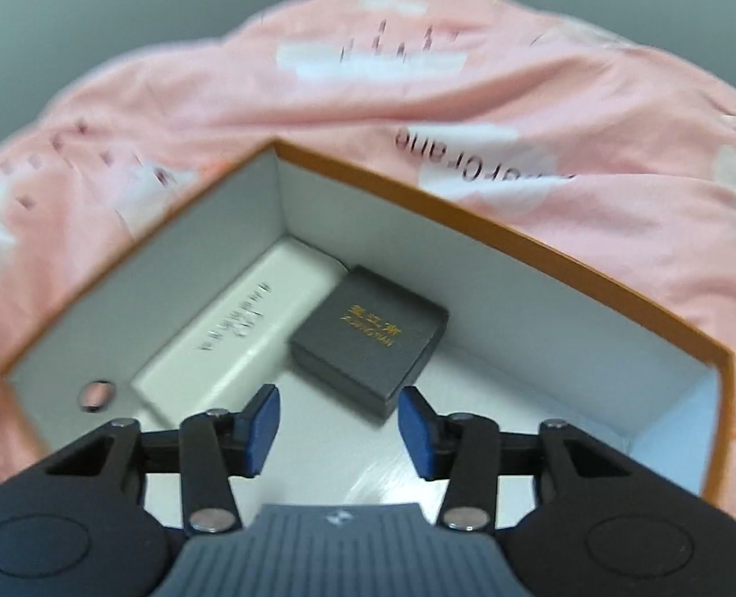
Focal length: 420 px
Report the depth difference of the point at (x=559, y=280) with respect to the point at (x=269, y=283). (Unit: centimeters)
-9.4 cm
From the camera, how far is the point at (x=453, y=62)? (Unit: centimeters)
42.5 cm
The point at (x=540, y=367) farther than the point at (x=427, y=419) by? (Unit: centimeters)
15.4 cm
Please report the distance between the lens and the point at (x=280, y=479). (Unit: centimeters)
24.1 cm
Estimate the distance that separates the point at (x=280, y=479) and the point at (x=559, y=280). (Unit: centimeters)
19.3 cm
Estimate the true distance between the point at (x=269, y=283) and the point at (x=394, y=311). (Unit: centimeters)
9.0 cm
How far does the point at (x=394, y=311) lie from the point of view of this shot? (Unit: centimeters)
27.6 cm
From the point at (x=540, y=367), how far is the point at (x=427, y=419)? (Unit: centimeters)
18.2 cm
